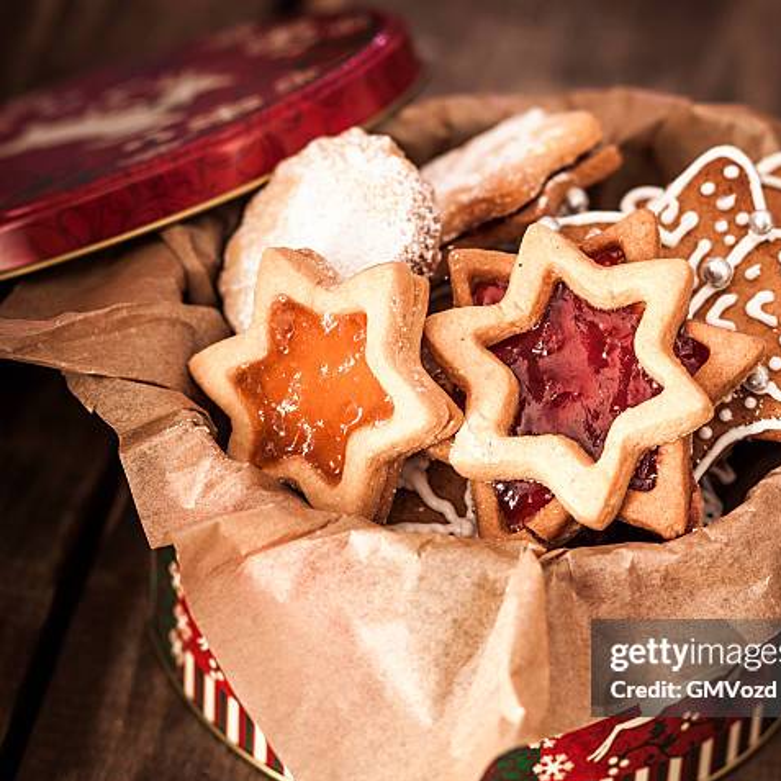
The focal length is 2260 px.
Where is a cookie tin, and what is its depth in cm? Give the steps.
Location: (516, 776)
Edge pixels: (162, 663), (727, 771)
Size in pixels = sqrt((727 - 162)^2 + (771 - 663)^2) = 575 px
True size: about 15.4 cm
Depth = focal length * true size / size in pixels = 2260 * 15.4 / 575 = 60.5 cm
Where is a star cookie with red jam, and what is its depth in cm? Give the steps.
Location: (659, 465)
Edge pixels: (609, 226), (619, 518)
Size in pixels = sqrt((619 - 609)^2 + (518 - 226)^2) = 292 px
True size: about 7.5 cm
Depth = focal length * true size / size in pixels = 2260 * 7.5 / 292 = 58.0 cm
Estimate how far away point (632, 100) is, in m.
0.70
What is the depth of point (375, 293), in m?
0.58
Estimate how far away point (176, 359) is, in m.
0.60
